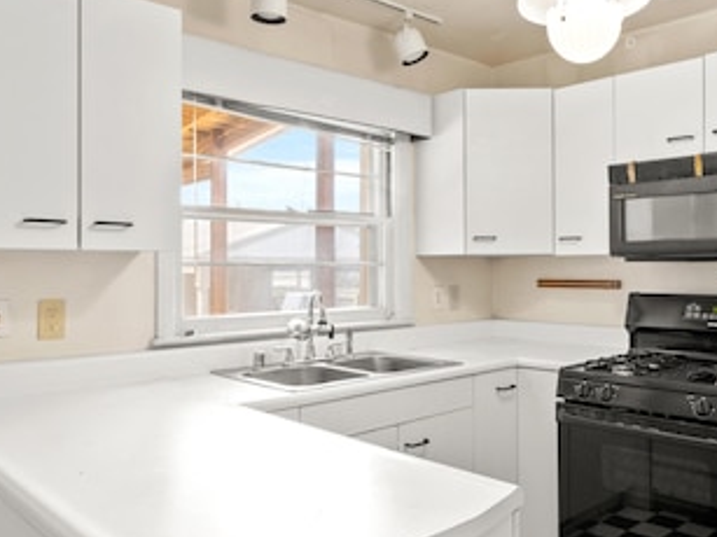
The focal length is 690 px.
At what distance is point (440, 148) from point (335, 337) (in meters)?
1.04

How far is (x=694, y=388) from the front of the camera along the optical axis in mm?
2099

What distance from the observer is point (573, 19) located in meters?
1.59

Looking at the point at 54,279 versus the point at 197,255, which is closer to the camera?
the point at 54,279

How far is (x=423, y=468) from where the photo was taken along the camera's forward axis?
126cm

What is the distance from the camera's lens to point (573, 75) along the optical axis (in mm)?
3393

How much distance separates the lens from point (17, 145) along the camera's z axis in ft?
6.26

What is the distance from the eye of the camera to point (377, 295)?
330 centimetres

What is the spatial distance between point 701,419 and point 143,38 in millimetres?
2046

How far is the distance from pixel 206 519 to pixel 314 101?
2.09 meters

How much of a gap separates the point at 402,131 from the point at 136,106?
4.58ft

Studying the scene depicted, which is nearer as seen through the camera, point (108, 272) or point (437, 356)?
point (108, 272)

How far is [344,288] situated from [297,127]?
2.46 feet

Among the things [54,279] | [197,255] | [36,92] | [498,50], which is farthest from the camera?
[498,50]

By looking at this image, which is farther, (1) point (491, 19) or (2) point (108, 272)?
(1) point (491, 19)

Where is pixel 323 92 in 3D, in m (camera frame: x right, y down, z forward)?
(-0.13, -0.72, 2.89)

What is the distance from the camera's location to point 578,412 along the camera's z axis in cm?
243

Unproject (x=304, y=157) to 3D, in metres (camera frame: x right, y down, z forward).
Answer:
(-0.22, -0.48, 3.06)

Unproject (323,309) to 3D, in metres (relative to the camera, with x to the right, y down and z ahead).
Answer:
(-0.14, 0.17, 2.93)

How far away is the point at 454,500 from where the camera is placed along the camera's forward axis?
108 cm

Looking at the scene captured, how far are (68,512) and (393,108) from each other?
94.1 inches

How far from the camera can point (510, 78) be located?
12.0ft

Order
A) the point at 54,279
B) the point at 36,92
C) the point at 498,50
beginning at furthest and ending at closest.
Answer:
the point at 498,50 > the point at 54,279 > the point at 36,92
